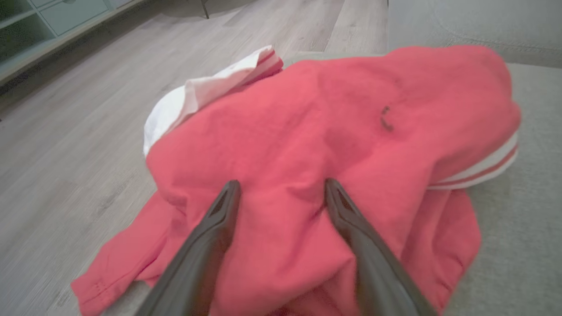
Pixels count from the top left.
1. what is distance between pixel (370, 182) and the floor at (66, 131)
Around 1273 mm
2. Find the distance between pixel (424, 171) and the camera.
Around 88 mm
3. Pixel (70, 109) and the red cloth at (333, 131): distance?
Around 1413 mm
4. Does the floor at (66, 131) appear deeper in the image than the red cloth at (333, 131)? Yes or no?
Yes
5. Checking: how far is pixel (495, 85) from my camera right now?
Around 104 mm
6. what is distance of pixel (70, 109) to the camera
Around 1004 mm
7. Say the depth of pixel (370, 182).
Around 93 mm
